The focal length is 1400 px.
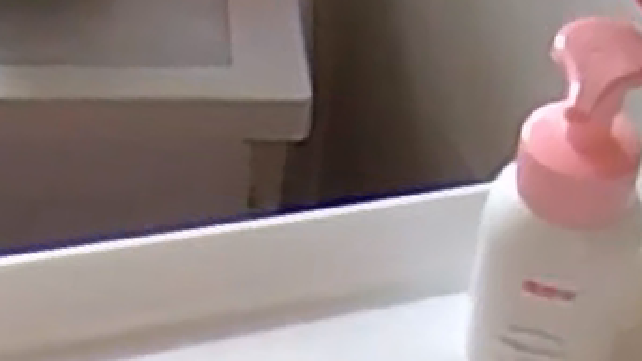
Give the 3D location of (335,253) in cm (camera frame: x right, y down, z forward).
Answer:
(0.7, 3.1, 60.8)

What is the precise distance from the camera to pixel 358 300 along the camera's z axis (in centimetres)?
60.2

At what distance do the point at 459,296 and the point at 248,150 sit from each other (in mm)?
208

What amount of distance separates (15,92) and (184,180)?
104mm

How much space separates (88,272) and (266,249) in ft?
0.24

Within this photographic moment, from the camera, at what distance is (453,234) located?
0.62m

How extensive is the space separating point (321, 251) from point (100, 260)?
9.3 cm

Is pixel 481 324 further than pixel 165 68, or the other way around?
pixel 165 68

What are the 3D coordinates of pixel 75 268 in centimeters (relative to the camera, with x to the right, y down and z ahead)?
(-10.2, 3.6, 59.8)

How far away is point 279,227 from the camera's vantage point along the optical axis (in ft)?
2.02

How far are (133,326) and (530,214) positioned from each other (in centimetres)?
17.2

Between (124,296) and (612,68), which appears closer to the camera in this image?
(612,68)

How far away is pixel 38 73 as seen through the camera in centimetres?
77.3

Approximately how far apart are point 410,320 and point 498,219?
84mm

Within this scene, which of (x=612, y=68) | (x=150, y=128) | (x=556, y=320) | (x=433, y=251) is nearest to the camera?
(x=612, y=68)

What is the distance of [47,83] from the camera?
0.77 metres

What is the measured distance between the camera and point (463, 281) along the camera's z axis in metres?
0.61

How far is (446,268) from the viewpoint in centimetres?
61.3

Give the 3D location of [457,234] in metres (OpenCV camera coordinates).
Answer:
(0.061, 0.024, 0.622)

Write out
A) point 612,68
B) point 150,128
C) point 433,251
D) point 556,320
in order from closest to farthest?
1. point 612,68
2. point 556,320
3. point 433,251
4. point 150,128

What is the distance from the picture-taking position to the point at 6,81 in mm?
766

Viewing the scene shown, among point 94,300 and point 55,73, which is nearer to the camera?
point 94,300

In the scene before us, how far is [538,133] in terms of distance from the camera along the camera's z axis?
0.51m
